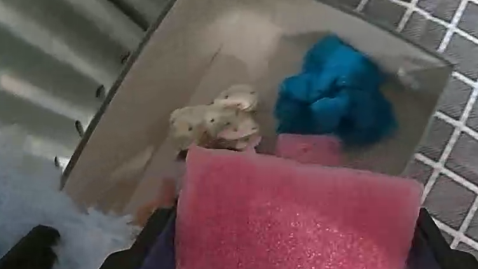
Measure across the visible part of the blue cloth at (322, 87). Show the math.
Actual size ≈ 8.2 cm
Edges: (284, 79), (389, 101)
Size in the image = √((389 - 284)² + (101 - 79)²) = 107 px
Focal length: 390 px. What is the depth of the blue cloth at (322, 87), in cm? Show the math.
Distance = focal length × actual size / size in the image = 390 × 8.2 / 107 = 29.9 cm
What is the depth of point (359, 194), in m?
0.10
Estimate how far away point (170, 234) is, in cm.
10.5
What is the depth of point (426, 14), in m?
0.33
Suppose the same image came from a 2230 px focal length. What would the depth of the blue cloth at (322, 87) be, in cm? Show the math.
Distance = focal length × actual size / size in the image = 2230 × 8.2 / 107 = 170.9 cm
